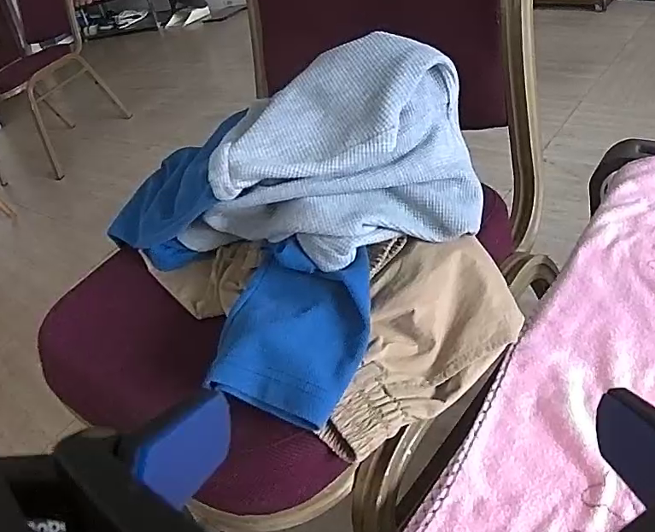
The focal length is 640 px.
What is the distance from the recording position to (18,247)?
6.253ft

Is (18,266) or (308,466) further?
(18,266)

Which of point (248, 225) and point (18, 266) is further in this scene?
point (18, 266)

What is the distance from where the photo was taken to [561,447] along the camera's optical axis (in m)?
0.386

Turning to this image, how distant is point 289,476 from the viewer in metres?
0.392

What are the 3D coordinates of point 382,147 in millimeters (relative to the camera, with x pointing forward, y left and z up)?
(444, -38, 83)

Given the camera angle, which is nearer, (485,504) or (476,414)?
(485,504)

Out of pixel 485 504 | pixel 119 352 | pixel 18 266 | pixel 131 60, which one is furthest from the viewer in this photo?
pixel 131 60

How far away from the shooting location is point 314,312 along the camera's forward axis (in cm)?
43.5

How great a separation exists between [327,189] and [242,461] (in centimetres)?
19.8

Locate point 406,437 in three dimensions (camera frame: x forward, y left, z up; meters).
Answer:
(0.415, -0.051, -0.115)

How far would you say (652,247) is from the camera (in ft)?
1.656

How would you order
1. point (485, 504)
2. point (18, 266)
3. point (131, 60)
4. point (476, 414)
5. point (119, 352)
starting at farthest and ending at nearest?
1. point (131, 60)
2. point (18, 266)
3. point (119, 352)
4. point (476, 414)
5. point (485, 504)

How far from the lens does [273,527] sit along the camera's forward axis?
0.405 metres

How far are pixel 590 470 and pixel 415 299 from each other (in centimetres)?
16.6

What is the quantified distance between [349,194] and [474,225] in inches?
3.79

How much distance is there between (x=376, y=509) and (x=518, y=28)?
415 millimetres

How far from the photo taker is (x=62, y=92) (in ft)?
10.631

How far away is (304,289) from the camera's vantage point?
45.9 cm

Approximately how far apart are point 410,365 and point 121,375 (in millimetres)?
239

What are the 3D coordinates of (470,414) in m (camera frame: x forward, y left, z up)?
(0.444, -0.101, -0.107)

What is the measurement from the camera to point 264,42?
72.8 centimetres

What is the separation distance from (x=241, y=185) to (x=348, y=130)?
88mm
